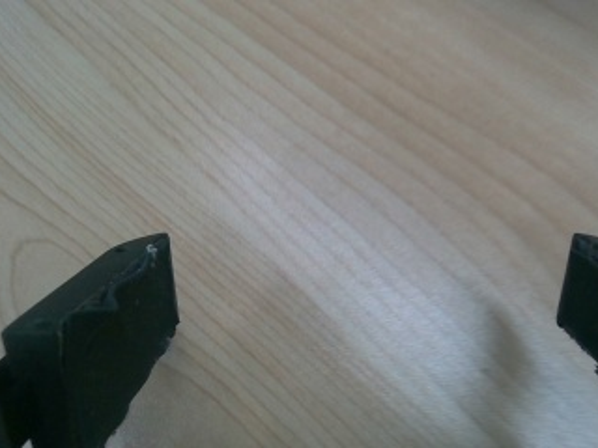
Say which is more distant from the camera: point [85, 305] or point [337, 185].
=> Point [337, 185]
Is point [535, 234] in front of point [384, 84], as seen from the camera? Yes or no?
=> Yes
I'd like to know the distance between point [512, 238] and point [251, 346]. No need to be exact.
=> 0.09 m
How much distance separates the camera from point [554, 254]? No need to be exact.
=> 0.12 m
Camera-to-point [512, 238] range? No need to be exact.
=> 0.12 m
Estimate depth: point [251, 346]. No need to be exact.
=> 0.12 m
